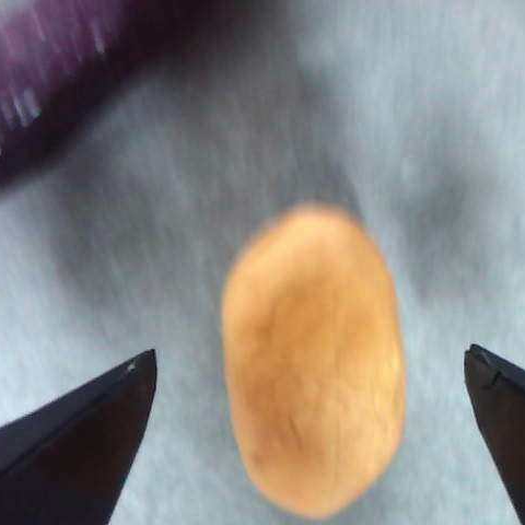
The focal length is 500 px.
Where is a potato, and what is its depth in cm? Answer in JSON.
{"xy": [315, 358], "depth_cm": 13.5}
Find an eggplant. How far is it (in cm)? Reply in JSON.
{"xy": [35, 77], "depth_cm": 16.1}
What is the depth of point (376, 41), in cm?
19.5
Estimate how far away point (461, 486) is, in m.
0.19
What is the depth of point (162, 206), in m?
0.19
